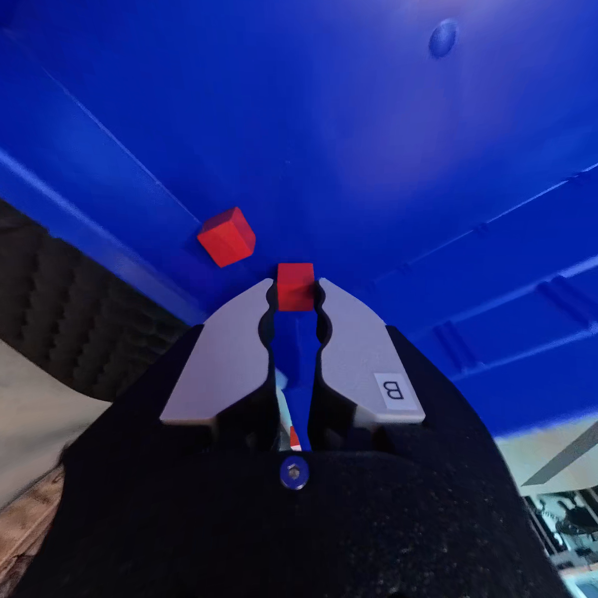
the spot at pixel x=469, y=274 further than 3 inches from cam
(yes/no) yes
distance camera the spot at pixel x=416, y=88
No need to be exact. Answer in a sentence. The spot at pixel x=416, y=88 is at a depth of 4 inches.
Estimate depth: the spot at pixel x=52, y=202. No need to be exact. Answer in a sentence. The camera depth at the spot at pixel x=52, y=202 is 3 inches.
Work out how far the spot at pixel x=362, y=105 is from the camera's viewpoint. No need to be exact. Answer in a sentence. Seen from the camera, the spot at pixel x=362, y=105 lies at a depth of 4 inches.
